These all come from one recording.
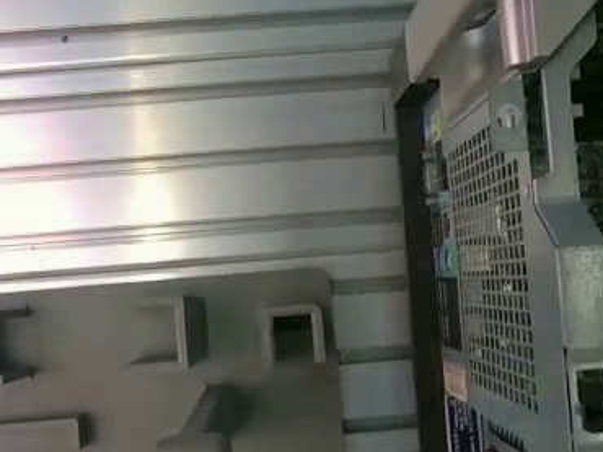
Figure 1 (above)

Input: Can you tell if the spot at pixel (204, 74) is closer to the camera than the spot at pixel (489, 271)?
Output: no
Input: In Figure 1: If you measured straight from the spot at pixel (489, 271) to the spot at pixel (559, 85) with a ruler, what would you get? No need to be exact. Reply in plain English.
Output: Roughly 82 mm in a straight line.
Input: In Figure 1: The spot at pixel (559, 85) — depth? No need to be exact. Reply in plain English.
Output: Depth: 228 mm.
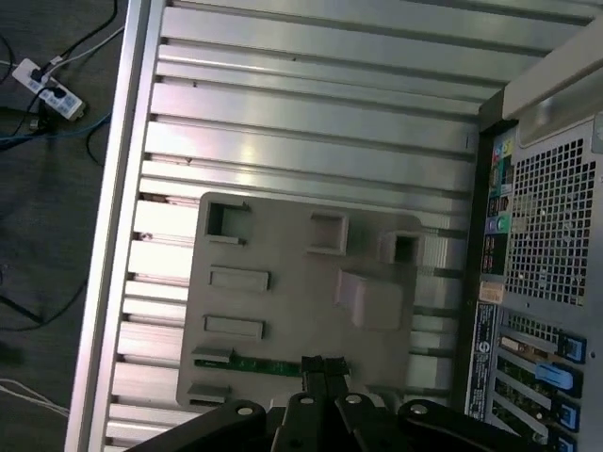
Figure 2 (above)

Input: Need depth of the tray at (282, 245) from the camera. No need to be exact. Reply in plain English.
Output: Depth: 360 mm.
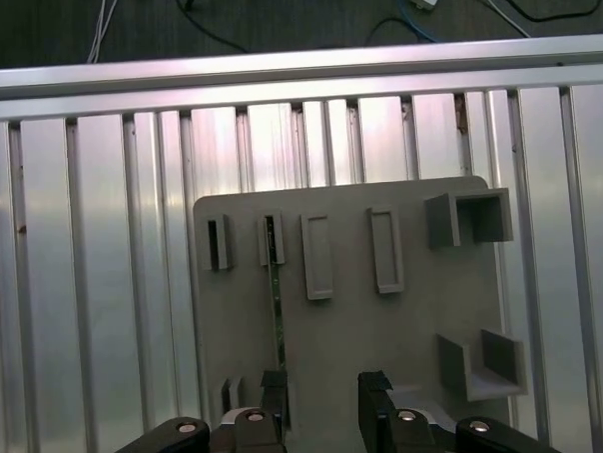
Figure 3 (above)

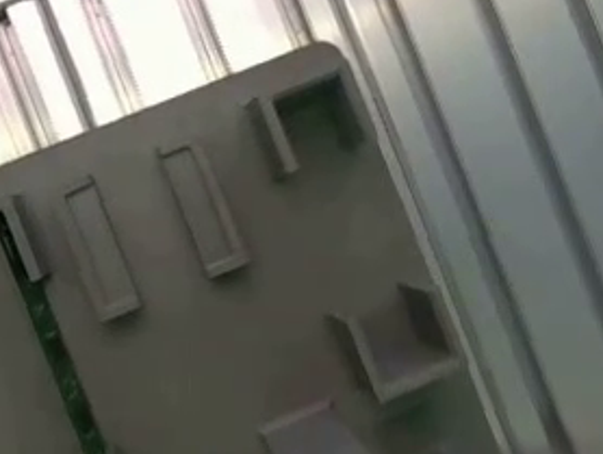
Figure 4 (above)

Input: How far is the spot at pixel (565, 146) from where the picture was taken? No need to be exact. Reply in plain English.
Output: Close to 390 mm.
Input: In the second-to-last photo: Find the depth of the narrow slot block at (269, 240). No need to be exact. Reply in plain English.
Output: Approximately 250 mm.
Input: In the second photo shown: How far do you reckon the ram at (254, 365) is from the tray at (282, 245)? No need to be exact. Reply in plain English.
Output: About 114 mm, straight-line.
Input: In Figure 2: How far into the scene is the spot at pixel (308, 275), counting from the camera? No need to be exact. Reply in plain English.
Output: 359 mm.
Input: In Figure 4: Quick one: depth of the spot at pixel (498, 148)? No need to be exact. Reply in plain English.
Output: 386 mm.
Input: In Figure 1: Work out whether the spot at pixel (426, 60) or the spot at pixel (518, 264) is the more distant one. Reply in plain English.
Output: I'd go with the spot at pixel (426, 60).
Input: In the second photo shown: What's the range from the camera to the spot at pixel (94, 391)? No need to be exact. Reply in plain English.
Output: The camera is 361 mm from the spot at pixel (94, 391).
